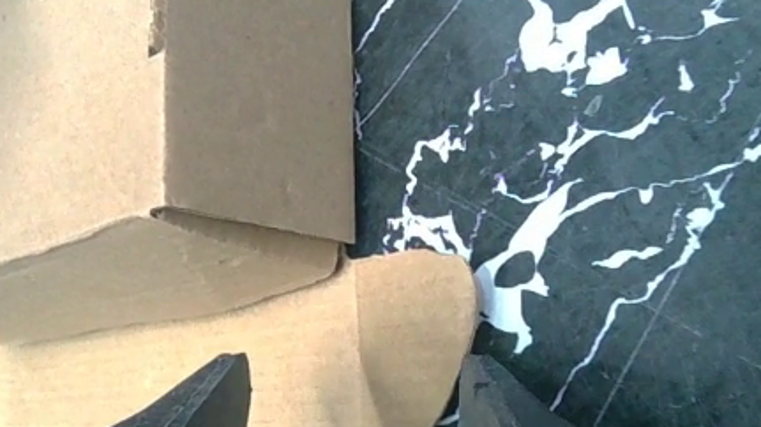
Please report the left/right offset of the box near 110,145 from the gripper.
Left: 4.7 cm
From the camera, how far is the box near 110,145?
15.0 cm
